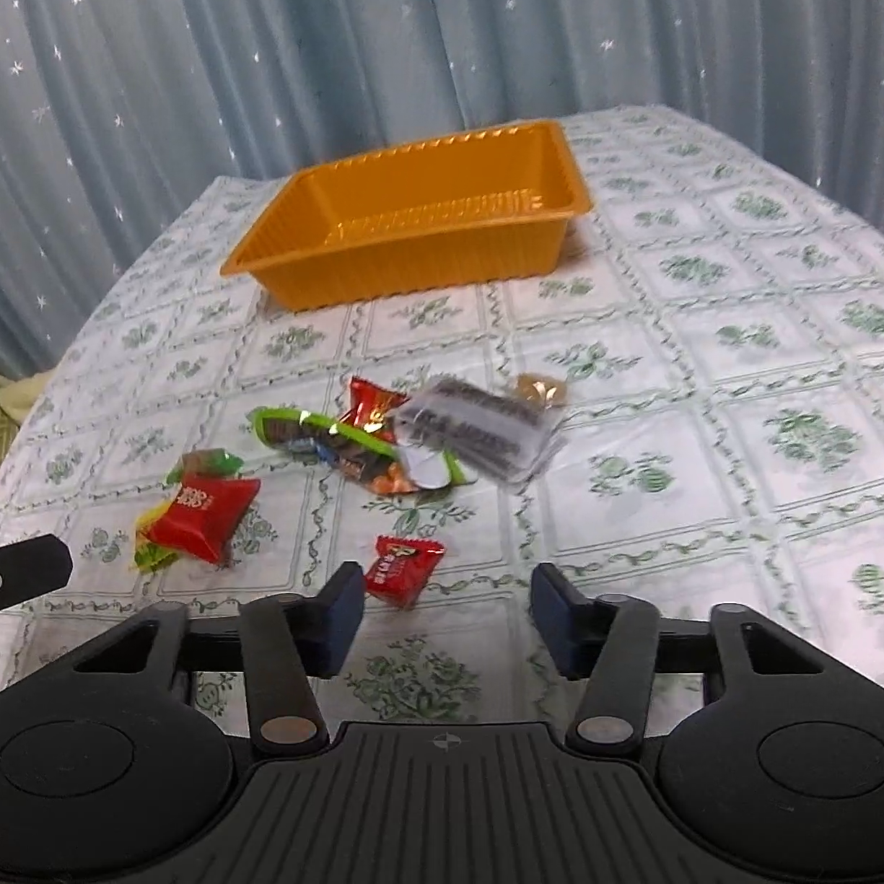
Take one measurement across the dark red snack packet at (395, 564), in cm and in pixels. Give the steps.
True span ≈ 2.5 cm
Edge pixels: (377, 555), (427, 580)
Span in the image = √((427 − 377)² + (580 − 555)²) = 56 px
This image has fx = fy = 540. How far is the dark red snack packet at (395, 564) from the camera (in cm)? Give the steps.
Depth = focal length × true span ÷ span in the image = 540 × 2.5 ÷ 56 = 24.1 cm
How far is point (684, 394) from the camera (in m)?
0.27
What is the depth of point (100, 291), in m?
0.93
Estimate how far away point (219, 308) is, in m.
0.47
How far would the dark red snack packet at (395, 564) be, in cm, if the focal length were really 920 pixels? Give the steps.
Depth = focal length × true span ÷ span in the image = 920 × 2.5 ÷ 56 = 41.1 cm
